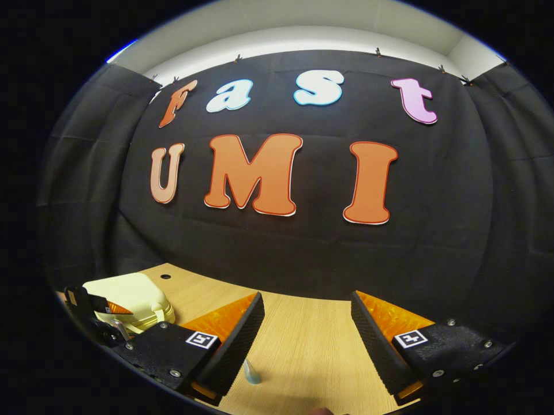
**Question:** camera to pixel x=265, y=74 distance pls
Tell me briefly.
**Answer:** Pixel x=265, y=74 lies at roughly 60.4 centimeters from the camera.

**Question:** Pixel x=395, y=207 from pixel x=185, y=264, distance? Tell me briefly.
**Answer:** The estimated distance from pixel x=185, y=264 to pixel x=395, y=207 is 90.0 centimeters.

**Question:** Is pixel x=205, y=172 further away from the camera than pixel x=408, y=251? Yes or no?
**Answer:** yes

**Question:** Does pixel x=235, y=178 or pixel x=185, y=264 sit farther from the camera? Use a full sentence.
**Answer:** Ranking pixel x=235, y=178 and pixel x=185, y=264 by depth, the farther comes out as pixel x=185, y=264.

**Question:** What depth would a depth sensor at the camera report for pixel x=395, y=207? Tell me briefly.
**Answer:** The camera's distance to pixel x=395, y=207 comes out to 48.7 centimeters.

